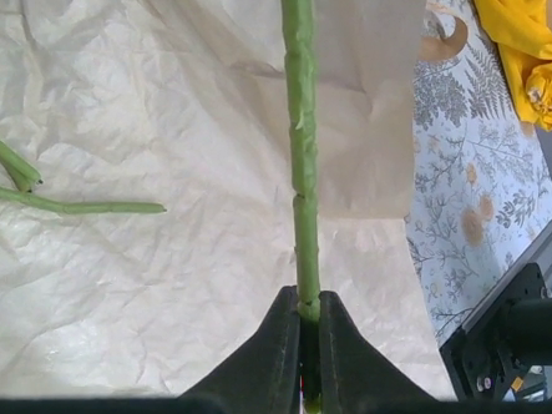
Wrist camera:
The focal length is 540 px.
Prompt: What's the distance to pixel 308,390 from the camera position? Report lengths in cm. Reply in plain English.
Response: From the lens, pixel 308,390 is about 10.0 cm away.

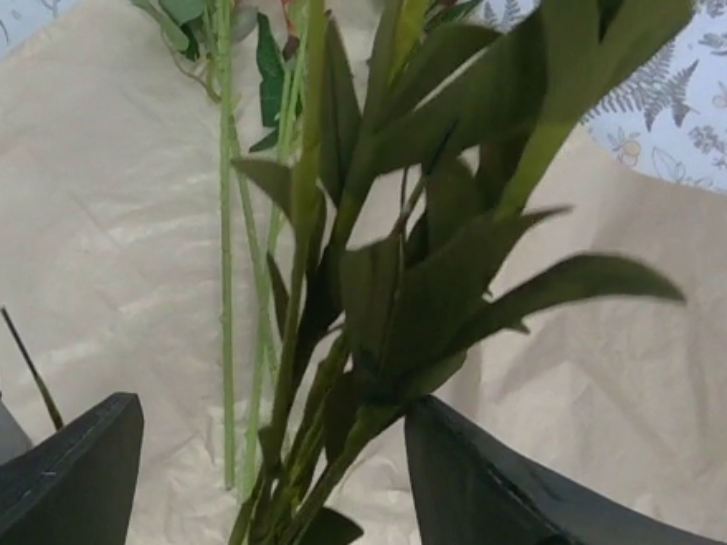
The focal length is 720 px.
Prompt: What's the distance to pixel 104,253 from the camera position? Report lengths in cm. Reply in plain English.
Response: From the lens, pixel 104,253 is about 40.2 cm away.

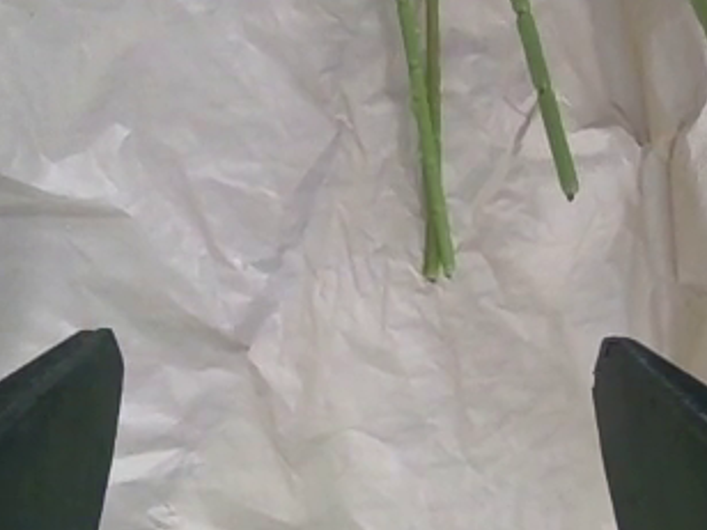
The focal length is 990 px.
Prompt: What's the distance to pixel 382,258 from the camera position? Report lengths in cm. Reply in plain English.
Response: From the lens, pixel 382,258 is about 34.8 cm away.

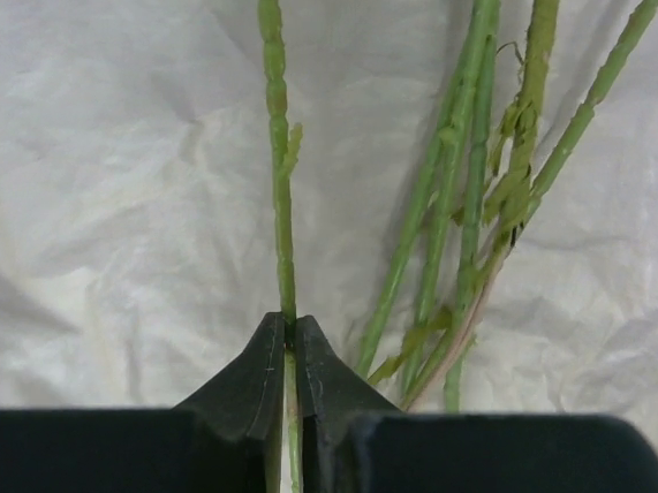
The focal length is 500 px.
Prompt: What's the distance to pixel 342,55 from the camera position? Report lengths in cm. Reply in plain English.
Response: From the lens, pixel 342,55 is about 14.2 cm away.

